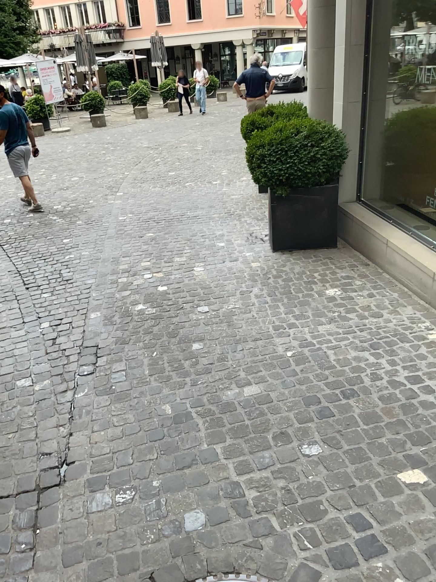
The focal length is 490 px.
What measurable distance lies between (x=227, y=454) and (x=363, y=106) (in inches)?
138

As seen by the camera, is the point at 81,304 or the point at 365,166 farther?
the point at 365,166

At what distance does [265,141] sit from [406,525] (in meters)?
3.37

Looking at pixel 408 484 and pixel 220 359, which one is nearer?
pixel 408 484

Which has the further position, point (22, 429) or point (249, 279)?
point (249, 279)

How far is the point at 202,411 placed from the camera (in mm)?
2480

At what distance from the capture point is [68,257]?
4.89 meters

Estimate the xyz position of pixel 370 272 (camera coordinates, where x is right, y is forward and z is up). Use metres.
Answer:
(1.24, 3.92, 0.10)

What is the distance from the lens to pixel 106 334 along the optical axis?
3.37m

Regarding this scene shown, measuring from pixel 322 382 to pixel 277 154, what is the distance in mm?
2257

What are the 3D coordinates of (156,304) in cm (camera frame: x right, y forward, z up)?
(-46, 373, -15)

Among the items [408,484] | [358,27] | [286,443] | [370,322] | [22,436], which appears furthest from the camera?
[358,27]

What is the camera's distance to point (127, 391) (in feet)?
8.89

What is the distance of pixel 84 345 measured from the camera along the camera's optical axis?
3246mm

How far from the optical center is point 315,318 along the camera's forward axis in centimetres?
326

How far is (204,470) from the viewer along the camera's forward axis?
6.88 ft

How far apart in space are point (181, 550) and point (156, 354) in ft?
4.67

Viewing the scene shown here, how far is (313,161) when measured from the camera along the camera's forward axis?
13.6ft

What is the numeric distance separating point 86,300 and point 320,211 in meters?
2.21

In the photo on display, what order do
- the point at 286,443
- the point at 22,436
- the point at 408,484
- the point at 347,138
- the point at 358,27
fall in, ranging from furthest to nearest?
1. the point at 347,138
2. the point at 358,27
3. the point at 22,436
4. the point at 286,443
5. the point at 408,484

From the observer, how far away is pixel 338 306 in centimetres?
338

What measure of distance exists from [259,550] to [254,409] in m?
0.80

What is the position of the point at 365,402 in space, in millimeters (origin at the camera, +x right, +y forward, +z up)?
(735, 2400, -582)
